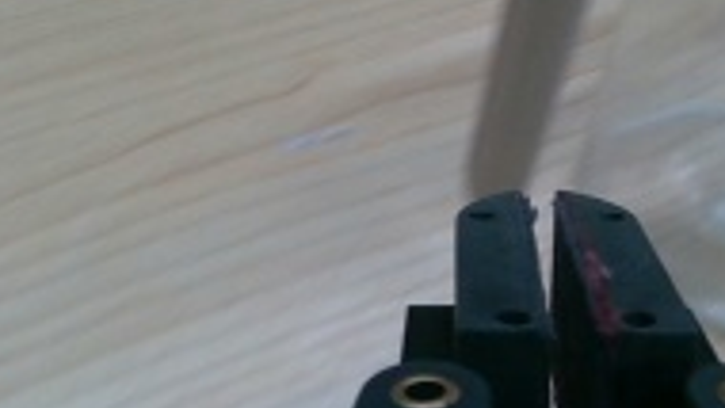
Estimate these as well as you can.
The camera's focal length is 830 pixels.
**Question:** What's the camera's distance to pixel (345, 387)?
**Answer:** 15.2 cm

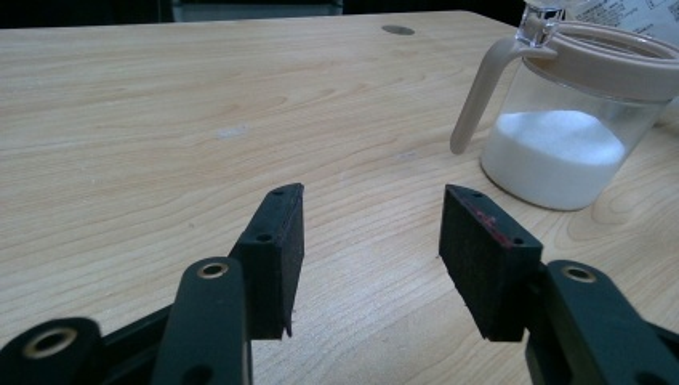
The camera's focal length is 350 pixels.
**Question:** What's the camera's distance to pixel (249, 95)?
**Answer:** 29.9 cm

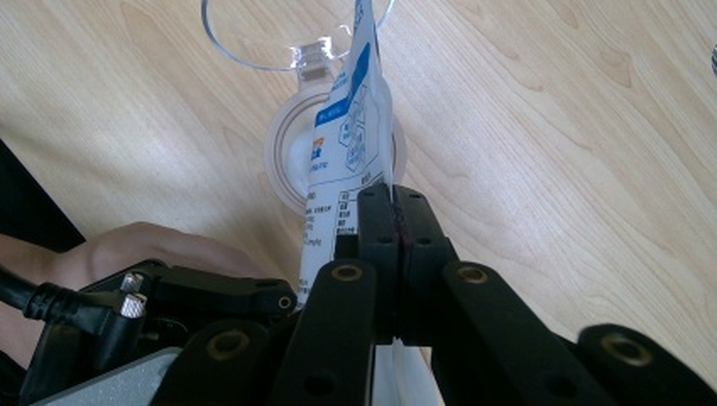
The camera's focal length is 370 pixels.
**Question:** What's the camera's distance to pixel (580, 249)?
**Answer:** 30.5 cm

